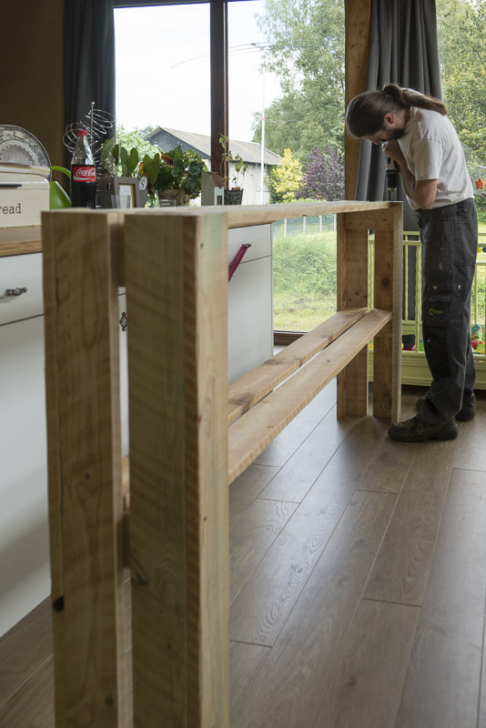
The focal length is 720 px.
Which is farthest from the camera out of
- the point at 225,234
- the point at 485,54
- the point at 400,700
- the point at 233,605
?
the point at 485,54

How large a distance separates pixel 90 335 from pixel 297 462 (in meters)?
1.75

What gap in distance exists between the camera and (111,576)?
113 centimetres

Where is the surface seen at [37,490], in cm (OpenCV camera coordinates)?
(-48, 30, 171)

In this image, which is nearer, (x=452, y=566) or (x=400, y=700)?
(x=400, y=700)

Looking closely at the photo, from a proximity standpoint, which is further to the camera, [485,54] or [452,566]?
[485,54]

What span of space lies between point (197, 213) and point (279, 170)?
4021 millimetres

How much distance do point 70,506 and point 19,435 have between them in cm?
53

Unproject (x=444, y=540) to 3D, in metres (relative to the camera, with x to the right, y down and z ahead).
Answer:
(0.58, 0.51, 2.09)

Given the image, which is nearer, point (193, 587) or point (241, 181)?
point (193, 587)

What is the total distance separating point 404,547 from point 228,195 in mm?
1558

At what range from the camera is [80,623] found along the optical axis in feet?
3.82

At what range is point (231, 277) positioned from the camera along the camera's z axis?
8.98 feet

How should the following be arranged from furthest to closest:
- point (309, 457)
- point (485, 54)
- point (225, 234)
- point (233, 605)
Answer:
point (485, 54)
point (309, 457)
point (233, 605)
point (225, 234)

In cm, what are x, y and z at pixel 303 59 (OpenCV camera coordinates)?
(39, -198, 470)

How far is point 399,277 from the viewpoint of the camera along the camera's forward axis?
3104 millimetres

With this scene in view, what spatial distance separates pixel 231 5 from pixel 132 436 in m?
4.36

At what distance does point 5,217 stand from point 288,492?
1.27 metres

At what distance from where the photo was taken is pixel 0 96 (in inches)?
199

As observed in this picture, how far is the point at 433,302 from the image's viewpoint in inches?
112

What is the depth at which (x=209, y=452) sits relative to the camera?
110 cm

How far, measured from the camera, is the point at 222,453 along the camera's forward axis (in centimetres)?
115

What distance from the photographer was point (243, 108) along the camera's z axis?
16.0ft
